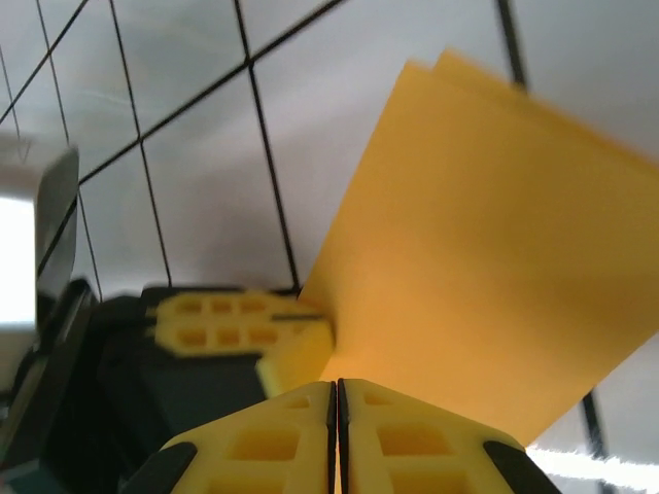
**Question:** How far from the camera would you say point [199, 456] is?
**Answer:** Around 0.061 m.

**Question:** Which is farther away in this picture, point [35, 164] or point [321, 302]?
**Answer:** Point [321, 302].

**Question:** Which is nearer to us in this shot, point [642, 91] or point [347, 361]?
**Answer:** Point [642, 91].

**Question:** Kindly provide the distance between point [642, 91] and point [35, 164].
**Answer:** Around 0.148 m.

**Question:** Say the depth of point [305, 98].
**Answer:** Around 0.158 m.

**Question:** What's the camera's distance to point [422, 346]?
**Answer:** Around 0.141 m.

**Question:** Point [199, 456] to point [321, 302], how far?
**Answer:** Around 0.107 m.

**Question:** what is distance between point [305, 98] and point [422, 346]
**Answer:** Around 0.103 m.

